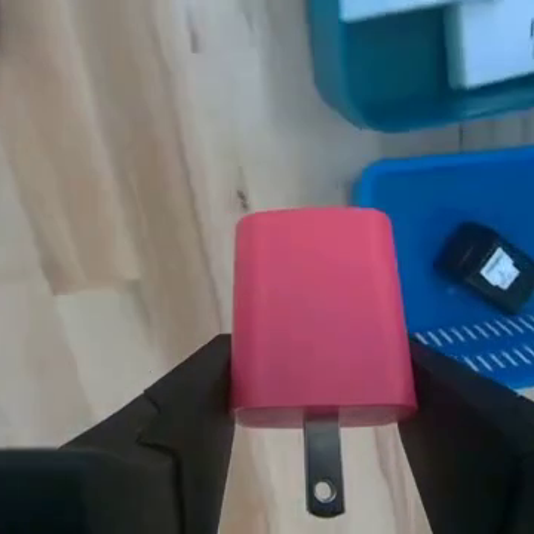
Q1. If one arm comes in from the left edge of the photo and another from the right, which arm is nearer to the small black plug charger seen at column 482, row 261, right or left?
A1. right

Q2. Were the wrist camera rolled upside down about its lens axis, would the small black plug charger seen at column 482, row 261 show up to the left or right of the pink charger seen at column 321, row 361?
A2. left

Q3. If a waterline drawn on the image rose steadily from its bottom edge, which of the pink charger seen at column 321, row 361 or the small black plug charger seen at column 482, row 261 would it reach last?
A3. the small black plug charger

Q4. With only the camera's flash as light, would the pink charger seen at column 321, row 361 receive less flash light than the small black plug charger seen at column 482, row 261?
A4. no

